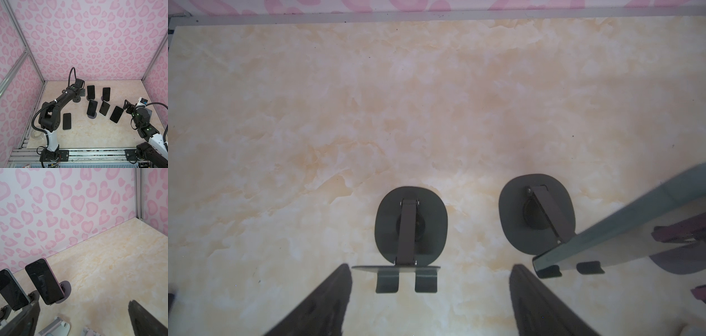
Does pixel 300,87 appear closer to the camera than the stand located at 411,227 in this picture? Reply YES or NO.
NO

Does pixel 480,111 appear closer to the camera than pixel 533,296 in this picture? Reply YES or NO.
NO

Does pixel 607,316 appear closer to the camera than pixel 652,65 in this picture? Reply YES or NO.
YES

